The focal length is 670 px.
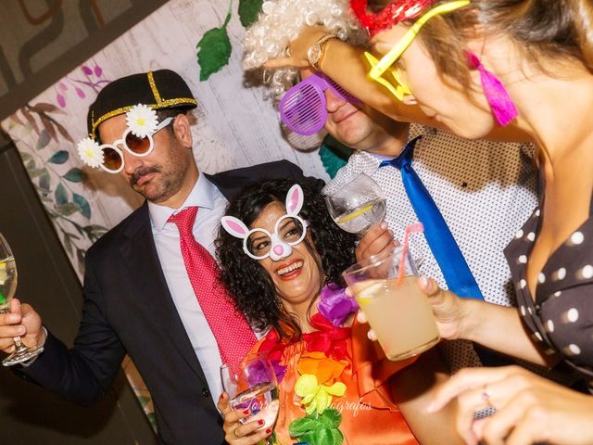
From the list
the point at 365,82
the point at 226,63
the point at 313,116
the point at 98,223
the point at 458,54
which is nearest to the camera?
the point at 458,54

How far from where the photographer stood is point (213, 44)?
9.47ft

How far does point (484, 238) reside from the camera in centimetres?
211

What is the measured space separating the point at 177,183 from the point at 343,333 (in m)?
1.08

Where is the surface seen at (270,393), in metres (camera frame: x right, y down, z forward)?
(-0.07, 0.47, 1.86)

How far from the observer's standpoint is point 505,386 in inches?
40.8

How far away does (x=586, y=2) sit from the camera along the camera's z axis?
1166 millimetres

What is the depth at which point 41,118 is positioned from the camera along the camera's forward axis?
11.1 feet

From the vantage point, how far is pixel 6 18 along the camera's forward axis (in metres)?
3.69

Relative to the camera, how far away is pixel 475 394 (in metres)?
1.05

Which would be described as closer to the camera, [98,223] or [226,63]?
[226,63]

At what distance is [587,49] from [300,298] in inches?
54.7

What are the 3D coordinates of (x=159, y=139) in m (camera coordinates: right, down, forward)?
(-0.57, -0.35, 2.81)

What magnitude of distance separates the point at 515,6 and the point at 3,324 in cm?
189

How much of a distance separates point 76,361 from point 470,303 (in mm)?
1939

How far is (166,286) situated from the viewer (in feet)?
9.04

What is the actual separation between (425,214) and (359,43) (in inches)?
25.7

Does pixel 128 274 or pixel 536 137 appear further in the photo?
pixel 128 274

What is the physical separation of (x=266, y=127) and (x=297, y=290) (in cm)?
90

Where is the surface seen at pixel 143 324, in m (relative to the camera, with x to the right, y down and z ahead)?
(-0.64, 0.42, 2.79)

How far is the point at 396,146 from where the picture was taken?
2369 mm

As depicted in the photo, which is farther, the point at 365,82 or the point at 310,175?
the point at 310,175

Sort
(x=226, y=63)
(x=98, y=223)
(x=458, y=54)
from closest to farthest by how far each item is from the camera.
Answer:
1. (x=458, y=54)
2. (x=226, y=63)
3. (x=98, y=223)
